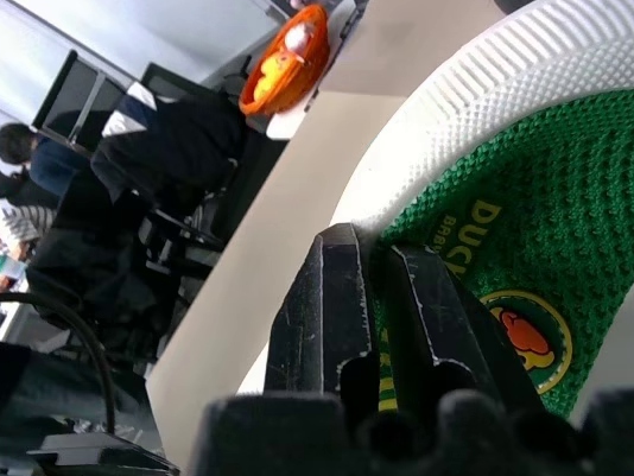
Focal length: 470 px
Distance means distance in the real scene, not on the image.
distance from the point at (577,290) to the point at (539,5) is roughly 6.4 cm
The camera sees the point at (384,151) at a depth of 8.9 cm.
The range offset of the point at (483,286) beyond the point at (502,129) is 2.5 cm.
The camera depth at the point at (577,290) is 10.8 cm.
